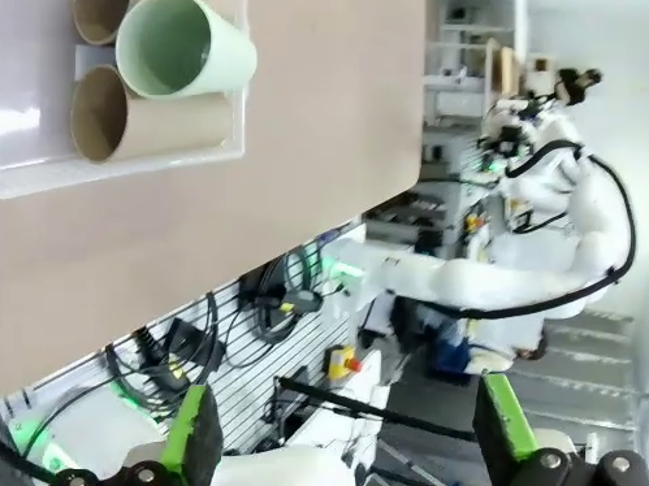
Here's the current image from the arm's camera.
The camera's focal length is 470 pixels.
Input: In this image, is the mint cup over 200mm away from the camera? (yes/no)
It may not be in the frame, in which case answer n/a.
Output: Yes.
